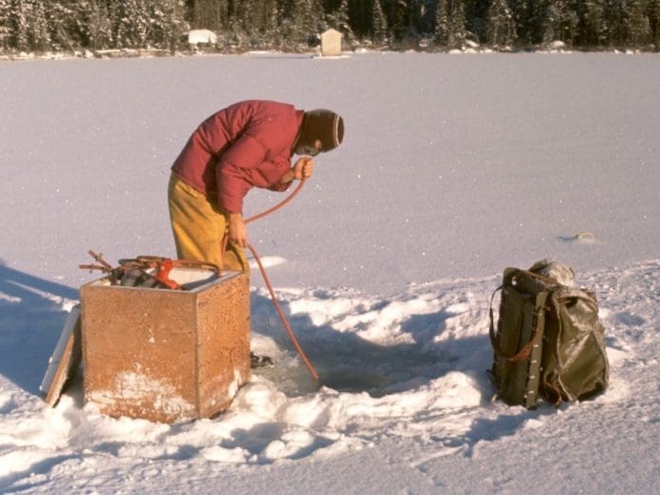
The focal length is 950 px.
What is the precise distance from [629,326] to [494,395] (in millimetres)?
1242

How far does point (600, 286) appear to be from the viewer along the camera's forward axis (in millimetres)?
5586

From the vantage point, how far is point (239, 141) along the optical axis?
398 centimetres

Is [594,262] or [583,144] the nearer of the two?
[594,262]

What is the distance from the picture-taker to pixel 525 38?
54.2 metres

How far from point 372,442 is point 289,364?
1.19m

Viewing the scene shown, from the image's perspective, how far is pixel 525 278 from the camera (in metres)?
3.96

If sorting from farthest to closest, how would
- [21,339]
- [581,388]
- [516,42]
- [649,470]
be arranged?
[516,42] > [21,339] > [581,388] > [649,470]

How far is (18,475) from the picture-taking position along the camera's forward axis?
3.14m

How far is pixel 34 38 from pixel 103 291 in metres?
47.4

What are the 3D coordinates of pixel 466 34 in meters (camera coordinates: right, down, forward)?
(7.80, -12.12, 54.16)

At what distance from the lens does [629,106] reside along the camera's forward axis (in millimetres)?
17090

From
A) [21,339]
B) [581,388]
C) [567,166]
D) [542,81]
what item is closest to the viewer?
[581,388]

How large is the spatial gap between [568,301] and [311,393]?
115 cm

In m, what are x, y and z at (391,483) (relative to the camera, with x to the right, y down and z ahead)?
(0.20, 0.77, 3.11)

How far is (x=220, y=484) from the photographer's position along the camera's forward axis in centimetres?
305

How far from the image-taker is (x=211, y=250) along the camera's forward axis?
4.31m

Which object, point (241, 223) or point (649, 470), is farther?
point (241, 223)

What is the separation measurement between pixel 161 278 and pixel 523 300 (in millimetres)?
1475

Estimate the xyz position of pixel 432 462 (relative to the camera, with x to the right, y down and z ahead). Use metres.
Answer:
(0.35, 0.74, 3.27)

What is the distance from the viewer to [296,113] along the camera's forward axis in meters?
4.13

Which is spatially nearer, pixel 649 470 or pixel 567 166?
pixel 649 470

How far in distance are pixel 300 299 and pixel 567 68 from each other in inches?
988
